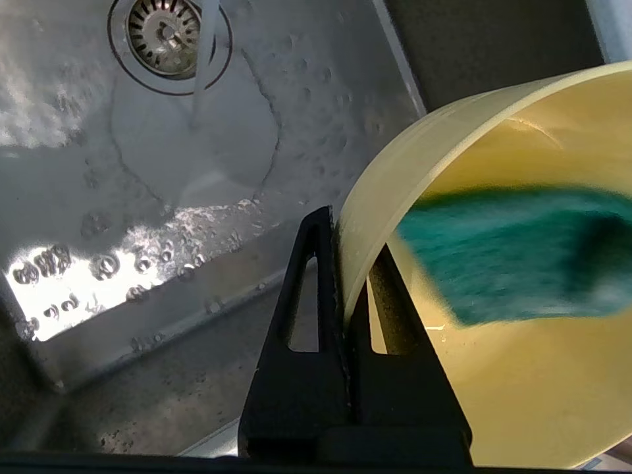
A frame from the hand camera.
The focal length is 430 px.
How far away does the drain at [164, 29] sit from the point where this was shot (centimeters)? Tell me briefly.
Looks like 40.1 centimetres.
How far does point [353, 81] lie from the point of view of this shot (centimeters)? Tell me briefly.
Approximately 46.3 centimetres.
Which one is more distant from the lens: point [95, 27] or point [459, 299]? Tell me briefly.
Point [95, 27], by depth.
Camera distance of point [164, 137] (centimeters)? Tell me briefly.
I'd say 40.1 centimetres.
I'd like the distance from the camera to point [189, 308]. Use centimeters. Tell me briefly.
It's about 40.7 centimetres away.
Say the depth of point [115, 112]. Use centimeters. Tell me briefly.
Roughly 38.4 centimetres.
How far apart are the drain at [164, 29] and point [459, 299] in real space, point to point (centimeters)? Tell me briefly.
It's about 37.9 centimetres.
